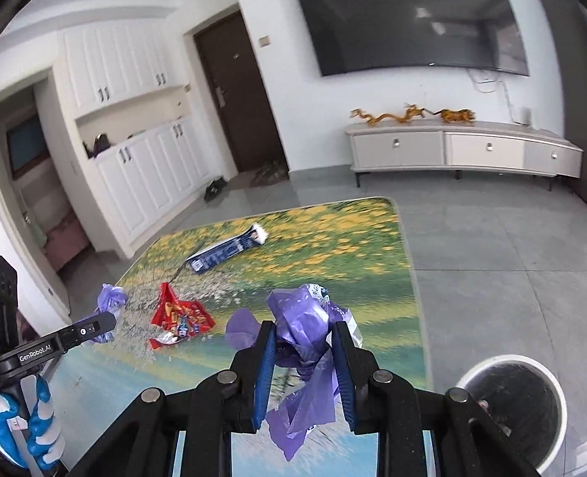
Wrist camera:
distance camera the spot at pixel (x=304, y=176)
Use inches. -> 84 in
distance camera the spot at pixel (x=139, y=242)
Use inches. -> 78 in
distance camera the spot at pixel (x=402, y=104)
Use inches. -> 59 in
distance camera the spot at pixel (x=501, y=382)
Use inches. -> 12 in
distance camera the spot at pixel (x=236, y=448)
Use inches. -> 6 in
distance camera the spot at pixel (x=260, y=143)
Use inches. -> 107 in
